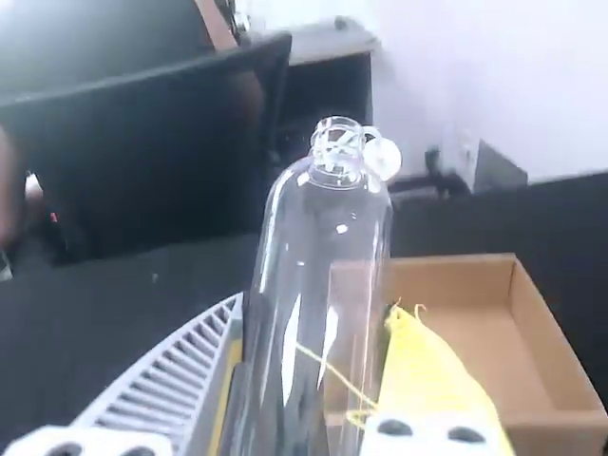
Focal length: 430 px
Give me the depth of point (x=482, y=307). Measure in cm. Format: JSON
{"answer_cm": 38.0}
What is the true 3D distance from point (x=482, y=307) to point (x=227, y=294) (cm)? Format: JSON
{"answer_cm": 24.9}
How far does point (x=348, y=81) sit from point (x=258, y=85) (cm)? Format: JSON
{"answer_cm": 80.1}
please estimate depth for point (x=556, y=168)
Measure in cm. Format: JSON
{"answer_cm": 98.3}
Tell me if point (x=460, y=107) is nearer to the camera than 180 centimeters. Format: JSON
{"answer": true}
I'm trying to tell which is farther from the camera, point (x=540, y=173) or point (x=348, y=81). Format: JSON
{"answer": "point (x=348, y=81)"}
